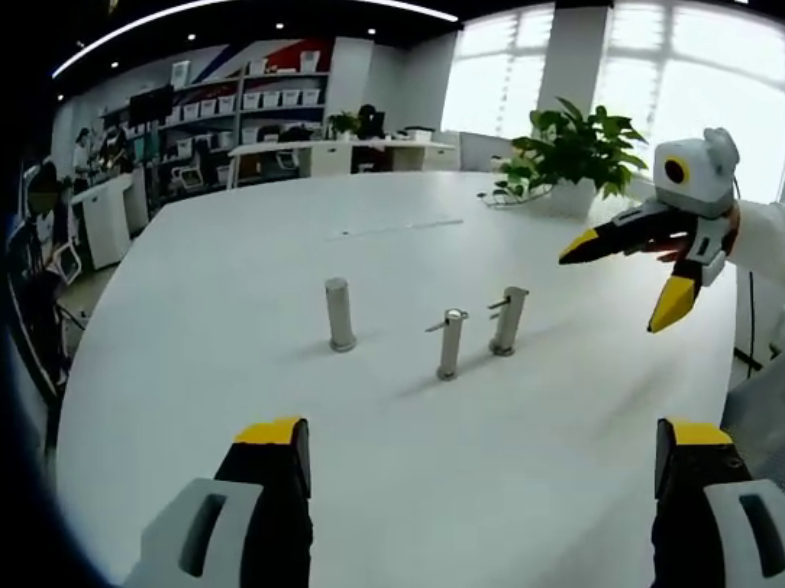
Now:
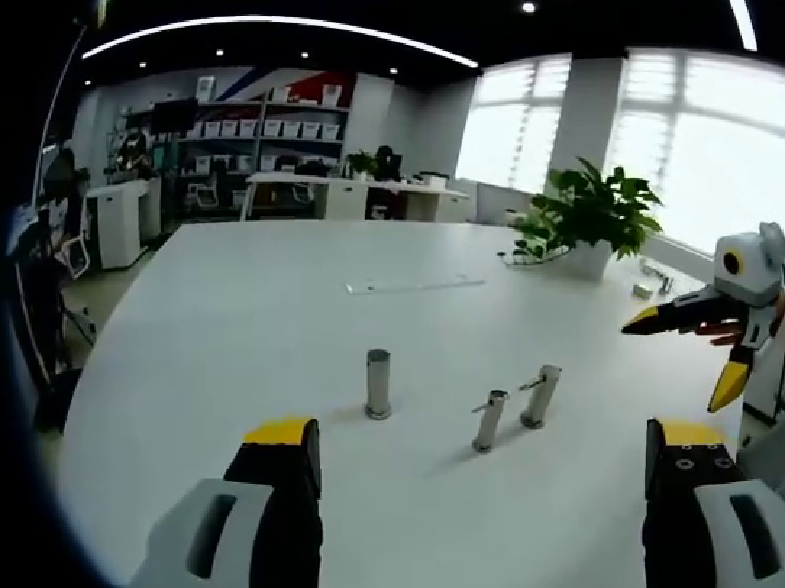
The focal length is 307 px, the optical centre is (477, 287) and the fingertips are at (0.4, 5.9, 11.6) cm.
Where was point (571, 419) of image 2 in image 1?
[543, 345]
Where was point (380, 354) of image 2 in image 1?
[337, 284]
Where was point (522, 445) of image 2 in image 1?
[490, 370]
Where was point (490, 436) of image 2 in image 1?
[452, 362]
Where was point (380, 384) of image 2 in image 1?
[341, 317]
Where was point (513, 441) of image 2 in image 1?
[481, 367]
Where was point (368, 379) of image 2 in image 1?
[329, 313]
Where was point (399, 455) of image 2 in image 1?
[361, 385]
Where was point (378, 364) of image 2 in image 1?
[336, 295]
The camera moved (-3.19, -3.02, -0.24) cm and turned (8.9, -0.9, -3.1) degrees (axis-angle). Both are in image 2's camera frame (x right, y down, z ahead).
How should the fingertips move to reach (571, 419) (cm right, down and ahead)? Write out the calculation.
In image 1: (543, 345)
Lens distortion: too large to triangulate
Estimated depth ≈ 30.3 cm
Right of the camera ≈ 10.3 cm
Down from the camera ≈ 14.5 cm
Offset = (right, down, depth) − fingertips = (10.3, 14.5, 30.3) − (0.4, 5.9, 11.6) = (9.9, 8.6, 18.7) cm
Would closing now pinch that exact spot? no
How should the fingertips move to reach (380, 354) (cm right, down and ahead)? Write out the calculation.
In image 1: (337, 284)
Lens distortion: too large to triangulate
Estimated depth ≈ 24.3 cm
Right of the camera ≈ -8.1 cm
Down from the camera ≈ 5.6 cm
Offset = (right, down, depth) − fingertips = (-8.1, 5.6, 24.3) − (0.4, 5.9, 11.6) = (-8.5, -0.3, 12.7) cm
Would closing now pinch that exact spot? no
